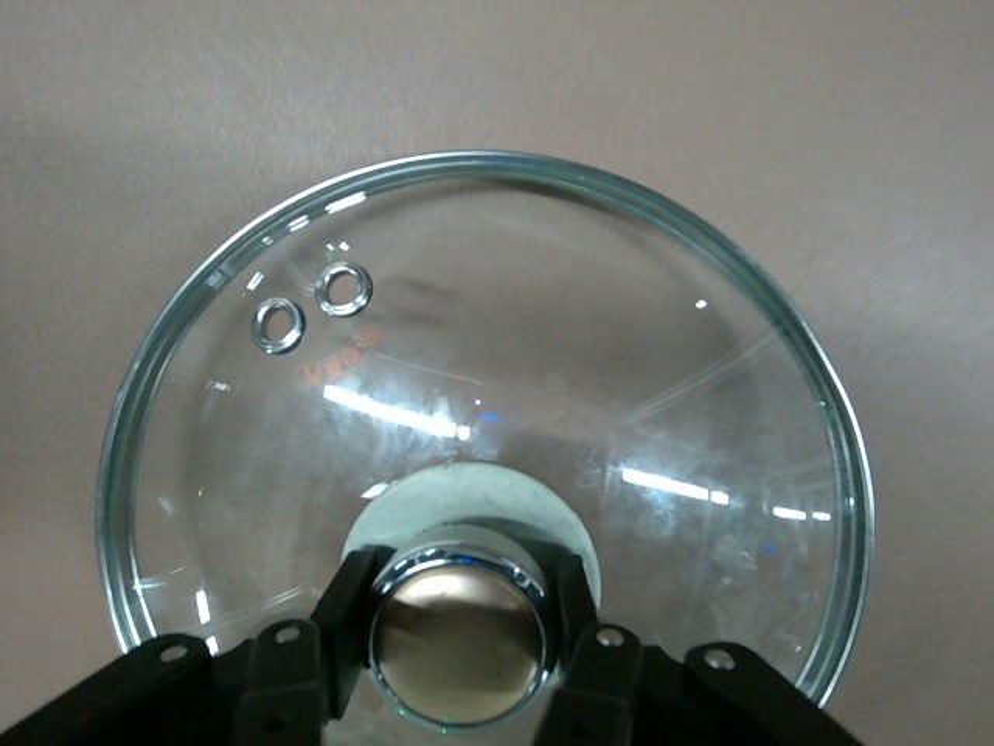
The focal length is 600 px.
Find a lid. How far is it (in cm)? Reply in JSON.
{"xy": [525, 314], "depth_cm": 19.5}
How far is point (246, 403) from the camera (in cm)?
20.3
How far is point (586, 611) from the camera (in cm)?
13.0
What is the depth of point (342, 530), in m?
0.209
